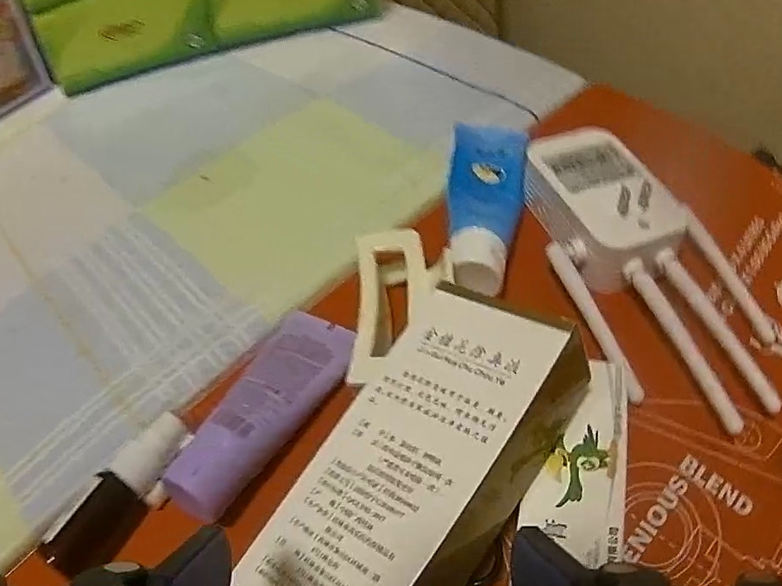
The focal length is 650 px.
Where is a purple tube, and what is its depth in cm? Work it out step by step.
Pixel: (306, 352)
Endpoints: (230, 388), (288, 438)
Size in the image = √((288 − 230)² + (438 − 388)²) = 77 px
Real size ≈ 3.2 cm
Depth = focal length × real size ÷ size in the image = 650 × 3.2 ÷ 77 = 27.0 cm
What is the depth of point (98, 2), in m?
0.386
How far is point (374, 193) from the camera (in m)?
0.352
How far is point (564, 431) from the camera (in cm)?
23.5
